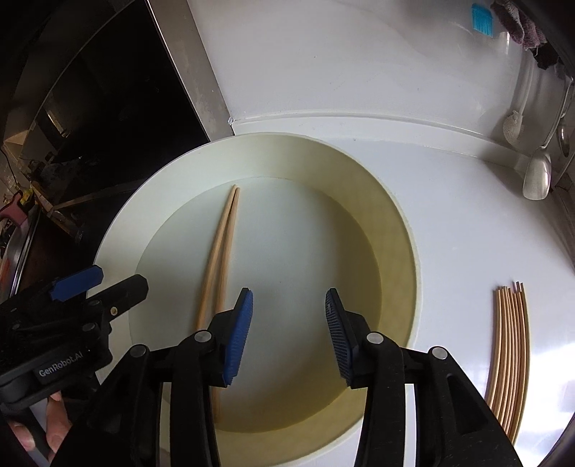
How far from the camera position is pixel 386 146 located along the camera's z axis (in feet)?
0.932

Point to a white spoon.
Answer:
[537, 176]

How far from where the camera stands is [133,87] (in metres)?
0.173

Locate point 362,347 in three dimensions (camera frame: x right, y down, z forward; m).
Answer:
(0.028, 0.039, 0.075)

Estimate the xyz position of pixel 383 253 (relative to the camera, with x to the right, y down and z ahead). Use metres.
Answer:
(0.075, 0.007, 0.163)

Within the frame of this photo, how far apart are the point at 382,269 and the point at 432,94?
0.268 m

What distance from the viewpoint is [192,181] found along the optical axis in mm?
237

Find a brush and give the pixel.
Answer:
(514, 124)

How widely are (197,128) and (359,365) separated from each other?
29.5 centimetres

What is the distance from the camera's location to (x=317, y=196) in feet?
0.727

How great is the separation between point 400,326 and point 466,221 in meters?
0.195

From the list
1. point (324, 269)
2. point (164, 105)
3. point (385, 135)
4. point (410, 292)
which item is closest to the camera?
point (410, 292)

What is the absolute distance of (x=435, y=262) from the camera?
192mm

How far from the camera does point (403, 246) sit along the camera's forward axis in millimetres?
130

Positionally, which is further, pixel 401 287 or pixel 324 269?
pixel 324 269

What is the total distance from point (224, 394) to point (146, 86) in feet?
1.110

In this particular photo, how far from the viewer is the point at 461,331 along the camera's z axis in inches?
6.01

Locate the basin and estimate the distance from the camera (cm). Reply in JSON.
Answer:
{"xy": [402, 251], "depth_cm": 13.2}

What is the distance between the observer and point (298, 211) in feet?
0.709

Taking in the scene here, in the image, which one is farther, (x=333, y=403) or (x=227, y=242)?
(x=227, y=242)
